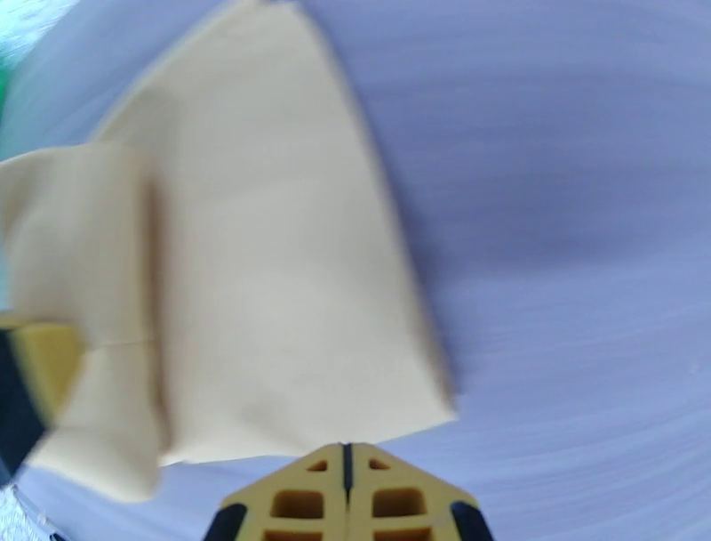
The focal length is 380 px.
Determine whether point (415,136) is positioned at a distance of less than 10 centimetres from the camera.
No.
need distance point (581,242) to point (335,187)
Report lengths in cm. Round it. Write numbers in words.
Twelve centimetres.
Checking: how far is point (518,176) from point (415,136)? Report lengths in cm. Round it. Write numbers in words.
Five centimetres.
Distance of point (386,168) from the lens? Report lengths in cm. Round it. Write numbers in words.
Sixteen centimetres.
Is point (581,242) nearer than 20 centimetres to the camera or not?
Yes.
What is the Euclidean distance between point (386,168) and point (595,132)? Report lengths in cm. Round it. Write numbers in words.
Eleven centimetres.
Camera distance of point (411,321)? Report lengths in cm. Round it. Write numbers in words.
Seventeen centimetres.
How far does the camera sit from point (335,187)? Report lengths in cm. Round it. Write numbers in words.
Seventeen centimetres.
